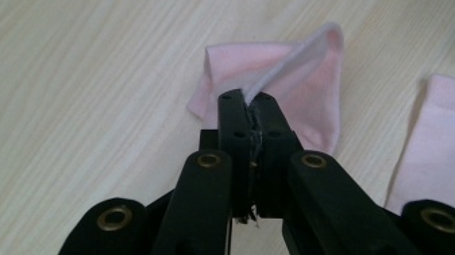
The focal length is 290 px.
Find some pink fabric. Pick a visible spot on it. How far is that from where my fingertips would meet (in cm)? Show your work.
Where the fingertips would meet: pixel (243, 119), depth ≈ 11.4 cm
Pink fabric: pixel (259, 61), depth ≈ 17.7 cm
Forward = object depth - fingertip depth = 17.7 - 11.4 = 6.3 cm
Right of the fingertips ≈ 1.5 cm
Down from the fingertips ≈ -3.1 cm
Total distance = √(forward² + right² + down²) = √(6.3² + 1.5² + (-3.1)²) = 7.2 cm
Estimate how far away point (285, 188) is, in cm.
8.0
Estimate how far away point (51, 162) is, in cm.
20.3
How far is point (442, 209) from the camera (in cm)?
5.8
